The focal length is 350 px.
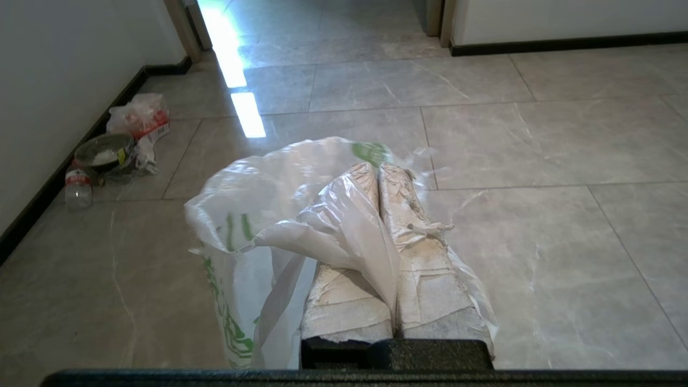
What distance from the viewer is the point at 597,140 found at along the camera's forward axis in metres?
1.062

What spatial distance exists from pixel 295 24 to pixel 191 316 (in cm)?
162.9

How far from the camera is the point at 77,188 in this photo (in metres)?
1.040

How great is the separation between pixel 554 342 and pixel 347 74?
118.4 cm

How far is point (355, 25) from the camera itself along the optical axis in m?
1.796

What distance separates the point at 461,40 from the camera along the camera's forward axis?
1446mm

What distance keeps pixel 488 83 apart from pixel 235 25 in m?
1.417

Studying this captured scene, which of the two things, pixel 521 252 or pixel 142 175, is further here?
pixel 142 175

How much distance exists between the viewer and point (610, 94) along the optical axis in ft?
4.004

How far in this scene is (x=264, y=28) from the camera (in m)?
1.861

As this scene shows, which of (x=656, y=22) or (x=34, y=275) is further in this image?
(x=656, y=22)

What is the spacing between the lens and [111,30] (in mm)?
1360

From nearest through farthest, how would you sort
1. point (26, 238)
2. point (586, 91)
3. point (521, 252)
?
1. point (521, 252)
2. point (26, 238)
3. point (586, 91)

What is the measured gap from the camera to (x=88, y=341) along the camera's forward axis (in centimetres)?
75.8

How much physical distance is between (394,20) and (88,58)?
1.381 m

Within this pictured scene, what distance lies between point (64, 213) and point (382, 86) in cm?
116.2

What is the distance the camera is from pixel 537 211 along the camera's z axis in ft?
2.950

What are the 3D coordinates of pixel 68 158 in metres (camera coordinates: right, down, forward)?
(-0.923, -0.120, 1.145)

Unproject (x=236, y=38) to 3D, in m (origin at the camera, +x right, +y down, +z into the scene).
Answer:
(-0.567, -0.824, 1.812)

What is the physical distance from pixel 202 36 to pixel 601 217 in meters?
1.755

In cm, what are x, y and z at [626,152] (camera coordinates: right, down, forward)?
(84.4, -12.4, 101.6)

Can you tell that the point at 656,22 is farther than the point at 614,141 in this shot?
Yes

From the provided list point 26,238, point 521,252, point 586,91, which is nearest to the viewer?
point 521,252
